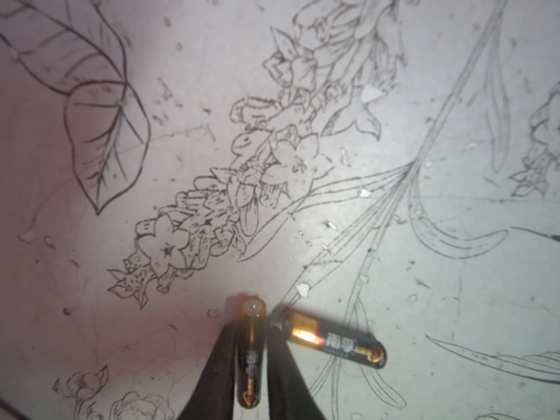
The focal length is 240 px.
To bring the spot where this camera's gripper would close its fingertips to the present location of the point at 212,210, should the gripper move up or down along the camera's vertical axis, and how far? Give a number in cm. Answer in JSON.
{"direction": "up", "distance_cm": 4.9}

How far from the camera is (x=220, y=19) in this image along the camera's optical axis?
6.6 centimetres

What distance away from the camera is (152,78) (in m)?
0.066

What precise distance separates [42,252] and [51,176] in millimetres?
27

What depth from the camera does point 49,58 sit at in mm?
59

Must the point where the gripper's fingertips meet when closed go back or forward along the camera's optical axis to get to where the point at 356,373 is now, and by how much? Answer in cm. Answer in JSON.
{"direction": "forward", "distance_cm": 2.0}

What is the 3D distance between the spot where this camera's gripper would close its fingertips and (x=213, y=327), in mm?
15

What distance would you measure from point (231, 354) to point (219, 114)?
0.073 metres

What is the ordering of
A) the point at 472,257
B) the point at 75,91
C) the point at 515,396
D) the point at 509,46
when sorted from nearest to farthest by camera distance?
the point at 75,91, the point at 509,46, the point at 472,257, the point at 515,396

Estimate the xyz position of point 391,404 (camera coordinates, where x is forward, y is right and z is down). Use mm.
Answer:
(124, 52, 87)

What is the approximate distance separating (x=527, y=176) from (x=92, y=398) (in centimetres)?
19.2

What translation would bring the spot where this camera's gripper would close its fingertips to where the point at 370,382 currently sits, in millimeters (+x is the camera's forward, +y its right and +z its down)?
(23, 54, 26)

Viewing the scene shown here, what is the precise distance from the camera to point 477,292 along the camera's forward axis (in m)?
0.112

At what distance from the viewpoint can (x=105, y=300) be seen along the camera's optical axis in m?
0.082

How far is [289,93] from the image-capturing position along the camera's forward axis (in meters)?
0.075

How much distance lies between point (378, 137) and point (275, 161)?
3.6cm

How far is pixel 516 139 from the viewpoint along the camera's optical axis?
9.5 cm

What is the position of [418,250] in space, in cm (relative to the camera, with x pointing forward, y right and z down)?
(10.1, 5.3, 1.4)

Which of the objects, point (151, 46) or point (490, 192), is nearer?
point (151, 46)

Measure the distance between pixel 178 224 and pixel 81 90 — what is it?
4.8cm

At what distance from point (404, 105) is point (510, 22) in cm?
3.8

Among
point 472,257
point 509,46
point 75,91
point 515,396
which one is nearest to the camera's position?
point 75,91

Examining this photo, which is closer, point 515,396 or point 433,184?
point 433,184

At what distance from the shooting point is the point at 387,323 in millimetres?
109

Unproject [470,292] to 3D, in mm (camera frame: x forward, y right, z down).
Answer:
(112, 79, 32)

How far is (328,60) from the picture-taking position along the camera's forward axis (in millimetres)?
75
